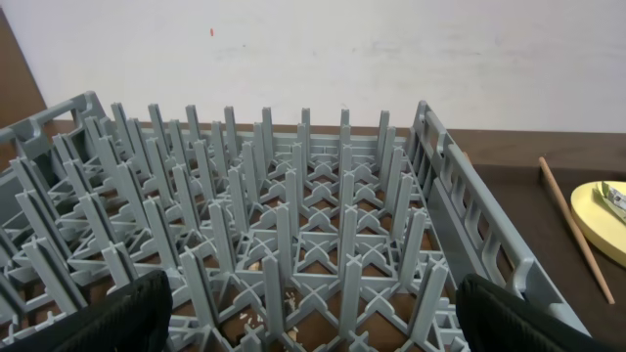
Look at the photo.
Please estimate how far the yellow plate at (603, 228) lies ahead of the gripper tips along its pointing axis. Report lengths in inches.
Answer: ~8.7 inches
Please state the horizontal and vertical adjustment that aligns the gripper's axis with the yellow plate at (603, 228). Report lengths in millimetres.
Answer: right by 321 millimetres and down by 134 millimetres
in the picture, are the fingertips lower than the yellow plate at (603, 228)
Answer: yes
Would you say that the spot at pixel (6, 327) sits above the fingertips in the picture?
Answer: no
